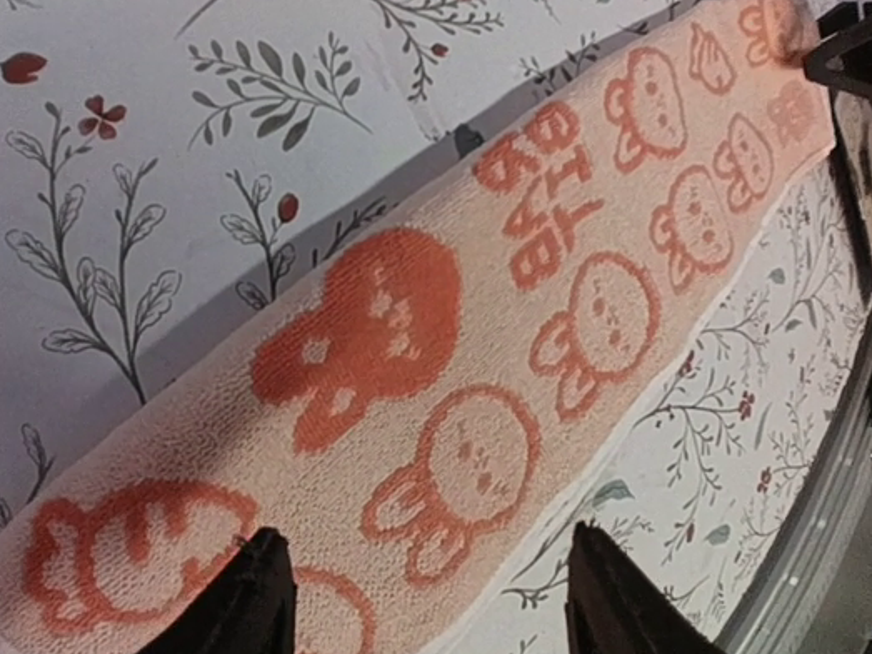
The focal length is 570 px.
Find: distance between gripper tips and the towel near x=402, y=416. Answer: 64 mm
